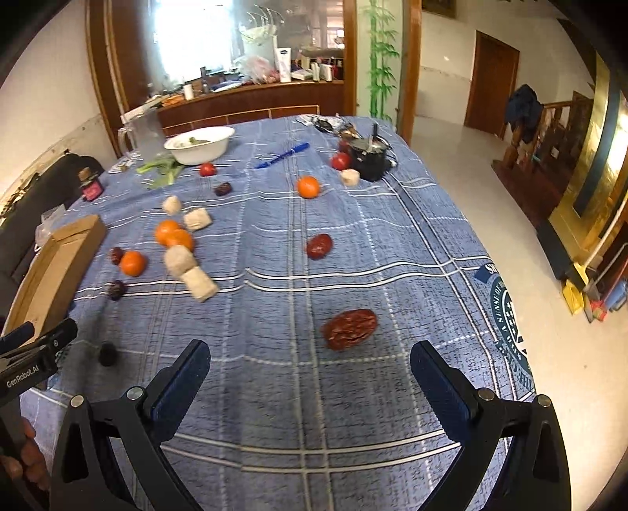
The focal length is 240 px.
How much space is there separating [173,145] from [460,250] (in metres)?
0.55

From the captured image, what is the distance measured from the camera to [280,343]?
0.627ft

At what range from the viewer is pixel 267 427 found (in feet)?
0.48

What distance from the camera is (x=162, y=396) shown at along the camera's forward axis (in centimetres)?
6.1

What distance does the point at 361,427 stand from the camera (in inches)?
5.61

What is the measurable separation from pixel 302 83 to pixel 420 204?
81.3cm

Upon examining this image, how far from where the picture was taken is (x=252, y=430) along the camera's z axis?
0.14 m

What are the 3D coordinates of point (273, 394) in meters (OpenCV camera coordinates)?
(-0.027, 0.092, 0.163)

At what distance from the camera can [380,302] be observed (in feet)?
0.69

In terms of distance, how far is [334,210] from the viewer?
29.9 cm

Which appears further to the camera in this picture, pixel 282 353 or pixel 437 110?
pixel 437 110

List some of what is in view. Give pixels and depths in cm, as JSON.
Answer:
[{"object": "wrinkled red date", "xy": [349, 328], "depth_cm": 17.3}, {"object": "black pot", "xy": [369, 157], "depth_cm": 31.2}]

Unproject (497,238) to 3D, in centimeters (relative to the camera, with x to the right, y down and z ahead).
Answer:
(134.3, -23.7, 133.4)

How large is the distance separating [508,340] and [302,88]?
1.01m

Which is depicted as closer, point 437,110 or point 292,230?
point 292,230

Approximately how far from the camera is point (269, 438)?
14.0cm

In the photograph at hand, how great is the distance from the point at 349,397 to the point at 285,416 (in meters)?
0.05

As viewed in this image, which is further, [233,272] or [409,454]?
[233,272]
